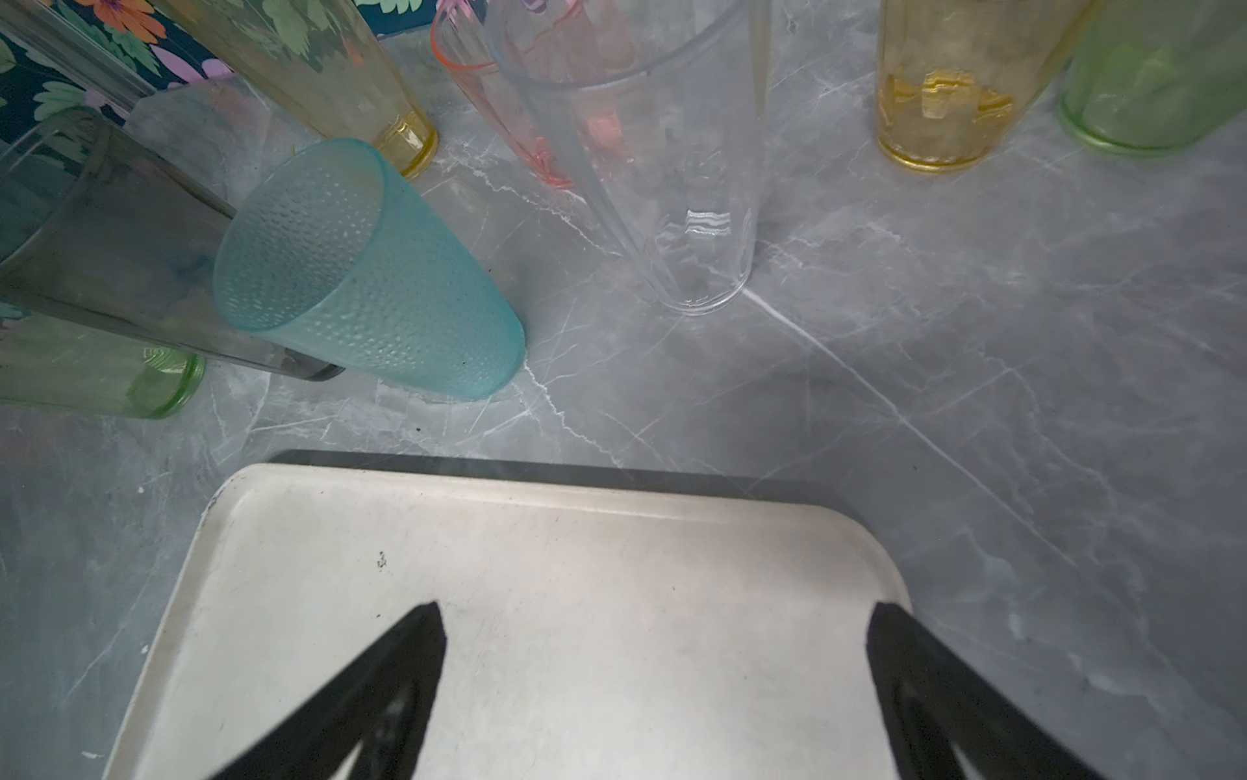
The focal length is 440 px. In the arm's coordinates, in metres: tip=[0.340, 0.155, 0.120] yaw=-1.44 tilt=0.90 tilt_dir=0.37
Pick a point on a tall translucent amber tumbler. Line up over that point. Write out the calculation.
Tall translucent amber tumbler: pixel (971, 58)
Going straight down, the gripper lands at: (716, 599)
Gap right in the image ≈ 0.121 m
Gap up in the image ≈ 0.183 m
Image right, in the arm's axes = (cos(yaw), sin(yaw)) = (cos(-1.44), sin(-1.44)) = (0.130, -0.991)
Image up, in the arm's axes = (-sin(yaw), cos(yaw)) = (0.991, 0.130)
Move = gap right × image right + gap up × image up = 0.121 × (0.130, -0.991) + 0.183 × (0.991, 0.130) = (0.197, -0.096) m
Goal = tip + move = (0.340, 0.155) + (0.197, -0.096) = (0.537, 0.059) m
Length of the move = √(0.197² + (-0.096)²) = 0.219 m
Lined up before moving (within 0.02 m)? 0.219 ≥ 0.02, so no
